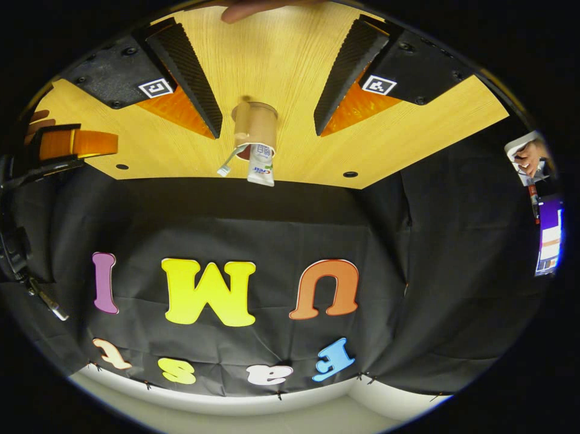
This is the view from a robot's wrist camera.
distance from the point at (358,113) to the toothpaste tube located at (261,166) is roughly 22.6 centimetres
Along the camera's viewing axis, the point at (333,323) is 69.7 centimetres out.
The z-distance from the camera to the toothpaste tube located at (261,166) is 30.9 centimetres.
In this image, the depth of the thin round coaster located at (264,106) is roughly 30.8 centimetres.
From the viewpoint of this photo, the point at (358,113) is 10.3 centimetres away.
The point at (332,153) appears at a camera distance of 51.2 centimetres.
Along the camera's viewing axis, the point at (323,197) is 74.8 centimetres out.
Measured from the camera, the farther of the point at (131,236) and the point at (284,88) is the point at (131,236).
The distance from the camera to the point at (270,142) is 31.6 centimetres.
